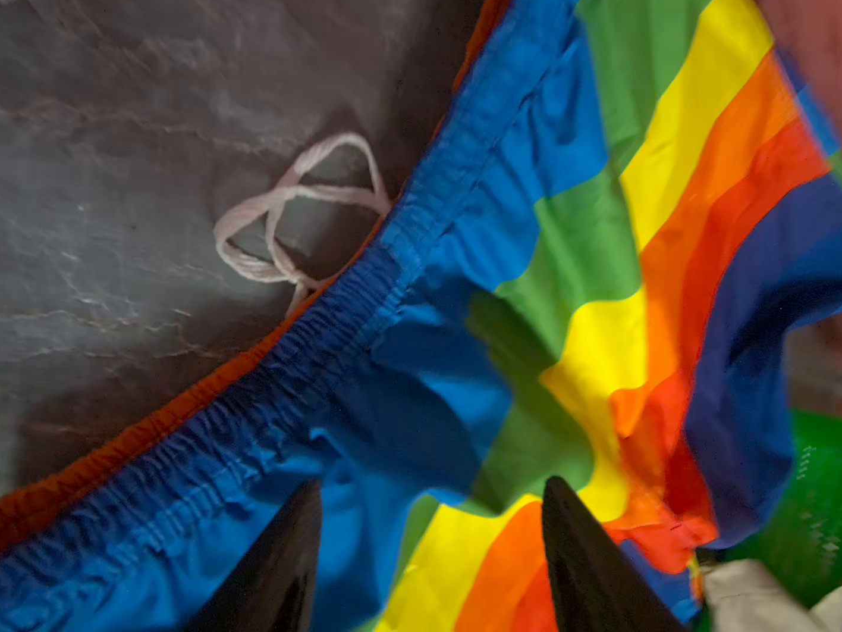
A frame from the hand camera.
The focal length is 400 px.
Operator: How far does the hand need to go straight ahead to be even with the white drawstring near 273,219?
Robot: ~81 millimeters.
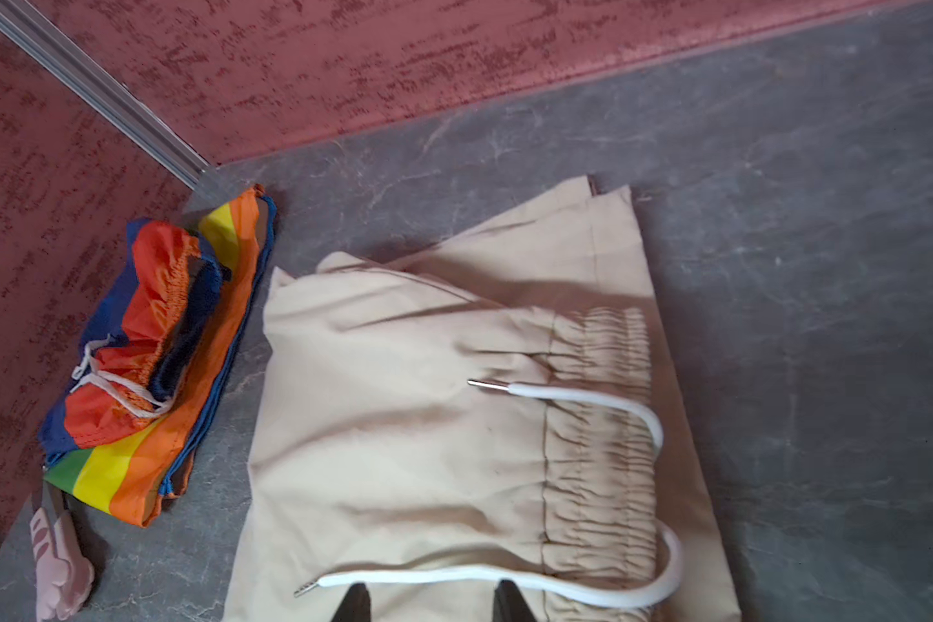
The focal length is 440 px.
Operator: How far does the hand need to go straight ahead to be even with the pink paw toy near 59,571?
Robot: ~196 millimeters.
